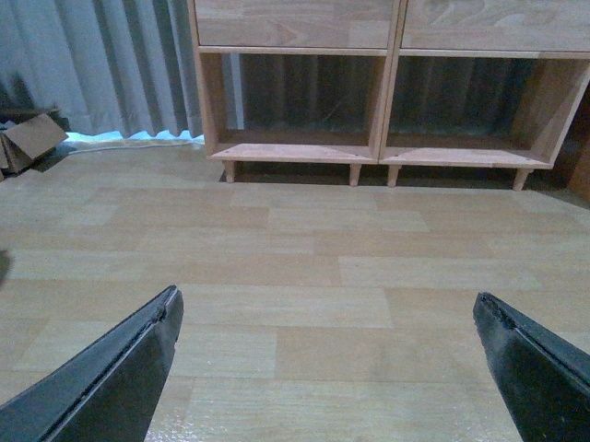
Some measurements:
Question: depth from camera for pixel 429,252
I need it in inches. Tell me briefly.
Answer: Relative to the camera, pixel 429,252 sits at a depth of 38.9 inches.

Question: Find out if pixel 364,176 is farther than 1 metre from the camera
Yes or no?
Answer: yes

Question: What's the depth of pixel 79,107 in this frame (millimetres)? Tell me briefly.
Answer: Seen from the camera, pixel 79,107 lies at a depth of 1676 millimetres.

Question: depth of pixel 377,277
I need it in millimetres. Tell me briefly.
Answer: The distance from the camera to pixel 377,277 is 903 millimetres.

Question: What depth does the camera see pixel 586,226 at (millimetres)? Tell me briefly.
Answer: The distance between the lens and pixel 586,226 is 1117 millimetres.

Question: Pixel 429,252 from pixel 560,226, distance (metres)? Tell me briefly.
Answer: Taking depth into account, pixel 429,252 and pixel 560,226 are 0.478 metres apart.

